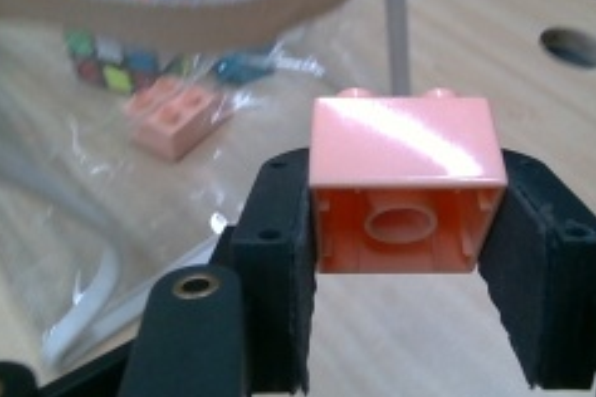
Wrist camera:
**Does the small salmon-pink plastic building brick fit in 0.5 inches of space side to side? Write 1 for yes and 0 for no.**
0

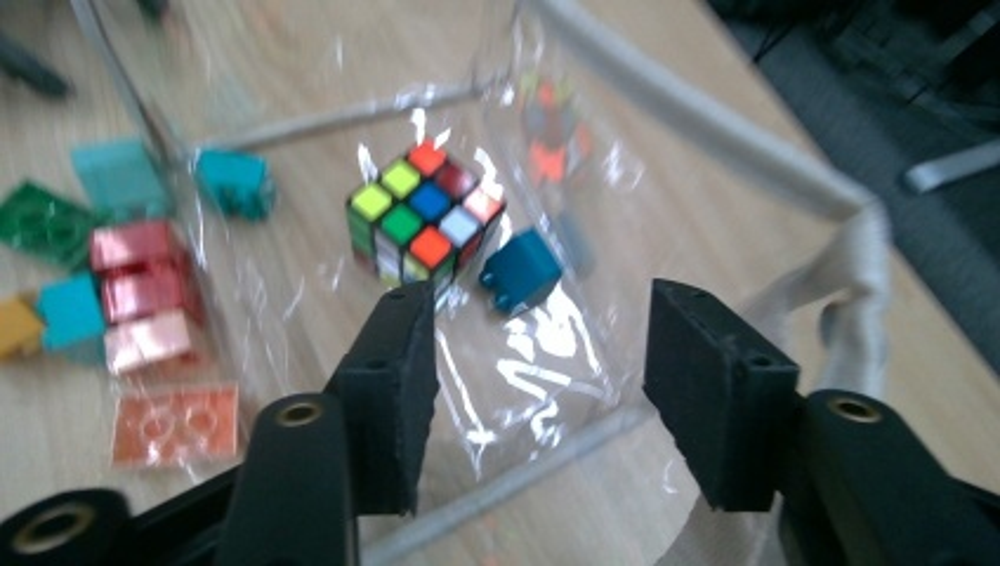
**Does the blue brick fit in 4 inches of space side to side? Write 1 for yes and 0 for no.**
1

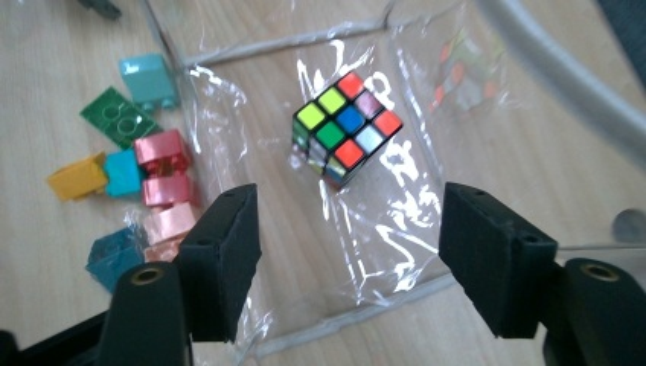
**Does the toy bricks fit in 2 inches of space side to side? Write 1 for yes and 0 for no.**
1

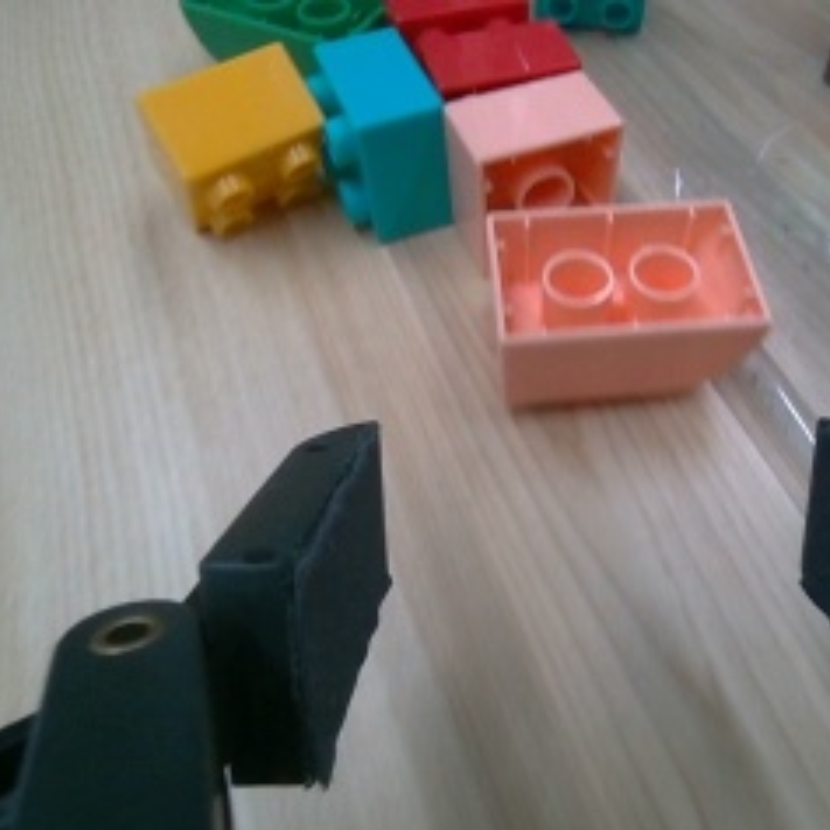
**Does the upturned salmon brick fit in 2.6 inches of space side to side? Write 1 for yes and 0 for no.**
1

